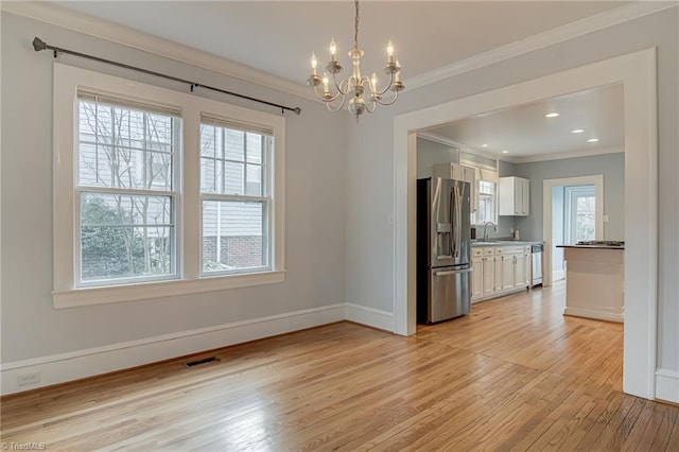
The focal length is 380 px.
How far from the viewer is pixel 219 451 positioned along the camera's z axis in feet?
6.75

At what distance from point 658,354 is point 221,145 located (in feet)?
13.2

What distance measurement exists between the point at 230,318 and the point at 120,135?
79.1 inches

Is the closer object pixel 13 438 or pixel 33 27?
pixel 13 438

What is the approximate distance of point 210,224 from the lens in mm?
3801

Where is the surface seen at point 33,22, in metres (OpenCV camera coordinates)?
(-2.27, -1.51, 2.80)

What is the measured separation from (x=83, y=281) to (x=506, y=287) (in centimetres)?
635

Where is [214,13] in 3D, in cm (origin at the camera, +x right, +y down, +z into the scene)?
(-94, -161, 285)

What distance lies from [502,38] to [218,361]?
3.77 m

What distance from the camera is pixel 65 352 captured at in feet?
9.57

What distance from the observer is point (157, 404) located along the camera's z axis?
2.60 m

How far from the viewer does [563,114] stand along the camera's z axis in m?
4.98

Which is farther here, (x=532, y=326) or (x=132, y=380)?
(x=532, y=326)

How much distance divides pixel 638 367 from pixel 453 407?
54.6 inches

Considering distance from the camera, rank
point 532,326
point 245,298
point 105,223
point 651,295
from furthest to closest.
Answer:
point 532,326, point 245,298, point 105,223, point 651,295

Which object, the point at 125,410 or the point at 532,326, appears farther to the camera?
the point at 532,326

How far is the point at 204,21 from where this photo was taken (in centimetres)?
297

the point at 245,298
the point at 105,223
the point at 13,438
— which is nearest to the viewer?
the point at 13,438

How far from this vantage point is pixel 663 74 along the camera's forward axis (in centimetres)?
261

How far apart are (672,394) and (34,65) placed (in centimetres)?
512

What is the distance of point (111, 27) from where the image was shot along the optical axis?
3.04 metres

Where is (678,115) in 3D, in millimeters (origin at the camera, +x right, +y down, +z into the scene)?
(2292, -750, 2549)

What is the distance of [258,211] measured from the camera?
4195 millimetres
